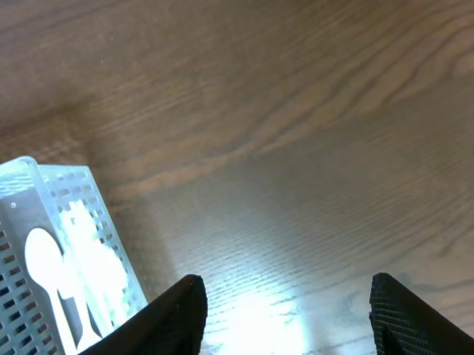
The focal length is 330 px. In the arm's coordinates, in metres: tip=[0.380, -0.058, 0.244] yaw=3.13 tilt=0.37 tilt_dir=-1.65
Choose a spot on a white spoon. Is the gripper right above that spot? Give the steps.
White spoon: at (44, 262)
Spot straight below the gripper: (276, 198)
Gap right in the picture ≈ -0.248 m
Gap up in the picture ≈ -0.072 m
Picture right, in the arm's axes = (cos(yaw), sin(yaw)) = (cos(3.13), sin(3.13)) = (-1.000, 0.012)
Picture up, in the arm's axes = (-sin(yaw), cos(yaw)) = (-0.012, -1.000)
Move = gap right × picture right + gap up × picture up = -0.248 × (-1.000, 0.012) + (-0.072) × (-0.012, -1.000) = (0.249, 0.069) m
Goal = tip + move = (0.380, -0.058) + (0.249, 0.069) = (0.629, 0.011) m
Length of the move = √(0.249² + 0.069²) = 0.258 m
Lined up (within 0.02 m)? 0.258 ≥ 0.02, so no
